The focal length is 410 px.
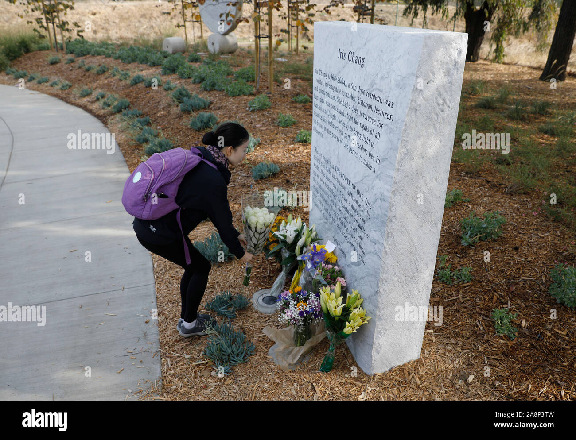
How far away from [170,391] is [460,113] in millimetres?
7549

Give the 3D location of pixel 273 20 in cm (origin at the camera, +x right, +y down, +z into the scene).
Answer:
(-123, -1708, 3541)

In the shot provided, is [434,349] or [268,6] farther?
[268,6]

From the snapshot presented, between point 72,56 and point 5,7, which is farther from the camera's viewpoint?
point 5,7

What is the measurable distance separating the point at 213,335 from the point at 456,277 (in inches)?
92.3

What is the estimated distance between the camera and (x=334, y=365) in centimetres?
324

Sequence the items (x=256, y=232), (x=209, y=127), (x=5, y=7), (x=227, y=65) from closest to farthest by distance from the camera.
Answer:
(x=256, y=232)
(x=209, y=127)
(x=227, y=65)
(x=5, y=7)

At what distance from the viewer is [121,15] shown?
3120cm

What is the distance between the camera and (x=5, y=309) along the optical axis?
387cm

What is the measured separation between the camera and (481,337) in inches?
135

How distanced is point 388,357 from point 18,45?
20.2 metres

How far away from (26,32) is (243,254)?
2170cm

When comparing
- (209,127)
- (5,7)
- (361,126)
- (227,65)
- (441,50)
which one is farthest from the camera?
(5,7)

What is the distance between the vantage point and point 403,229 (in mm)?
2648

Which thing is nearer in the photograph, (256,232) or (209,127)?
(256,232)

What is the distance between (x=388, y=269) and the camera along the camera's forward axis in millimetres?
2742

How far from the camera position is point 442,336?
3463 mm

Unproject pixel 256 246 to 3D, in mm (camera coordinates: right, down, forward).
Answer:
(-270, 231, 3570)

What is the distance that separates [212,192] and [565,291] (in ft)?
10.1

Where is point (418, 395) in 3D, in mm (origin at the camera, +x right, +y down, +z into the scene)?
(934, 1258, 2971)

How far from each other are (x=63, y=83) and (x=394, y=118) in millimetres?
13596

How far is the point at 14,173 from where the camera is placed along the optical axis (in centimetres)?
695

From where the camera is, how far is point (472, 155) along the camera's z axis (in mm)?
6301
